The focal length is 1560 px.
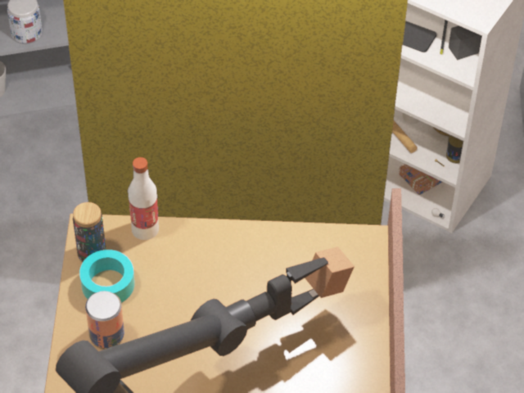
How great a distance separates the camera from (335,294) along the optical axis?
322.9 centimetres

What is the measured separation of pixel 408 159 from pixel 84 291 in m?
1.204

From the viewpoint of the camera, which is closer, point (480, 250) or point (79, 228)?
point (79, 228)

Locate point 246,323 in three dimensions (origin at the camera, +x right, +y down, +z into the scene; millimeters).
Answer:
(-30, 255, 3117)

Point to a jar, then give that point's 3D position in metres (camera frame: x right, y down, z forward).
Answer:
(88, 230), at (-0.365, 0.072, 3.280)

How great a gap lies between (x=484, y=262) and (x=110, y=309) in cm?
139.7

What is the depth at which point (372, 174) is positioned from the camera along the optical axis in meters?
3.732

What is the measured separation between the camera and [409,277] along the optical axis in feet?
13.781

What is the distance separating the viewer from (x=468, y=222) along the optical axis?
4317 mm

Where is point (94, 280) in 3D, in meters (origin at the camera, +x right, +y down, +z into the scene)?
(-0.361, 0.181, 3.356)

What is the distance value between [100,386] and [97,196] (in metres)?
1.173

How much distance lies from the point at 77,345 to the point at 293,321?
679mm

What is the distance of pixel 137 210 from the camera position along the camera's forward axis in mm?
3343

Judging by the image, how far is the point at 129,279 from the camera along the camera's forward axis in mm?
3300

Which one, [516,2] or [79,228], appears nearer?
[79,228]

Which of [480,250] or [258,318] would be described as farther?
[480,250]

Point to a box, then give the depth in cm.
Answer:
[331,273], 316.6 cm

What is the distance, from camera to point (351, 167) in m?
3.713

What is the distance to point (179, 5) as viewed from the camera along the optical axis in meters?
3.308
